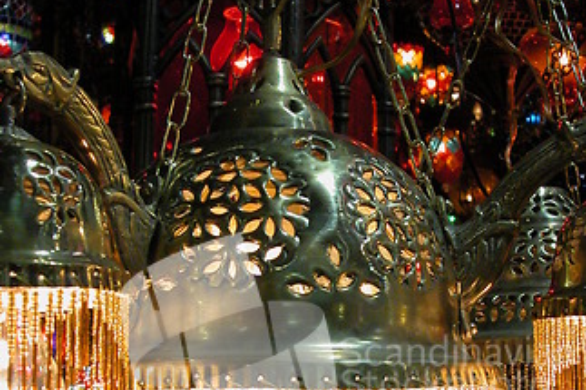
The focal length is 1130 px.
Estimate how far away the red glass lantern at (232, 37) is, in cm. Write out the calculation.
Edge pixels: (235, 5), (235, 77)
Physical size ≈ 17.9 cm
Apparent size = 77 - 5 = 72 px
Depth = focal length × physical size / apparent size = 1130 × 17.9 / 72 = 280.9 cm
